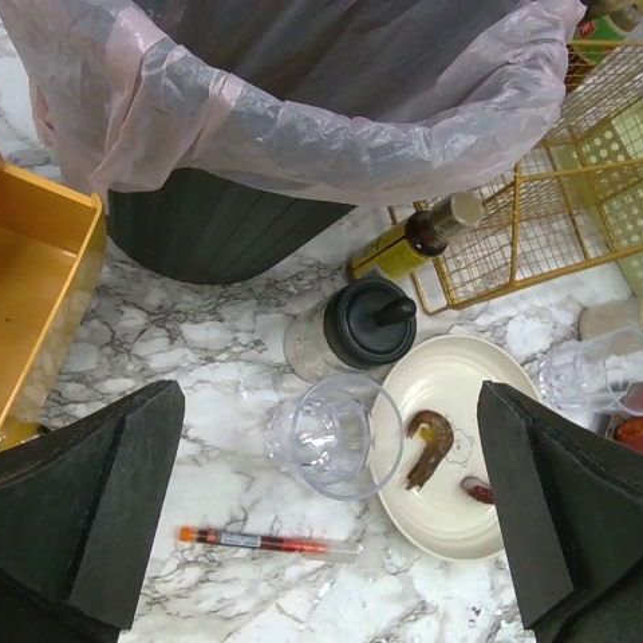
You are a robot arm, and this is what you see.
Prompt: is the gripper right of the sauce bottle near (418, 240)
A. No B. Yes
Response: A.

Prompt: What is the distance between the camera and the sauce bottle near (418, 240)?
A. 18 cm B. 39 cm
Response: B.

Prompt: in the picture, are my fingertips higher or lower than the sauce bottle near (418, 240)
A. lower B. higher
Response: A.

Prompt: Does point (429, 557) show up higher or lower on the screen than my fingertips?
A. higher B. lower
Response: B.

